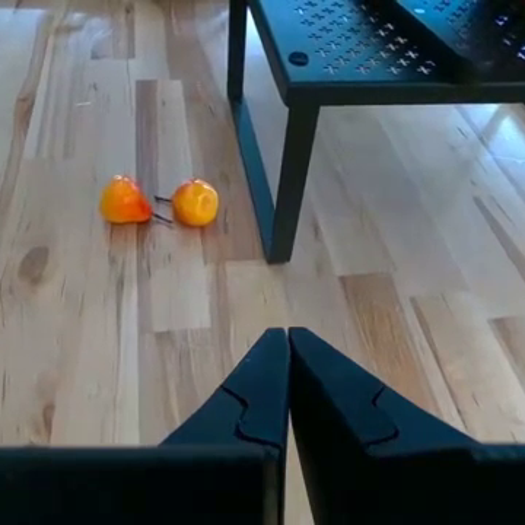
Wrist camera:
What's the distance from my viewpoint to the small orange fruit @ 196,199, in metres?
0.322 m

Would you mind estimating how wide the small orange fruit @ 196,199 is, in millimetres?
31 mm

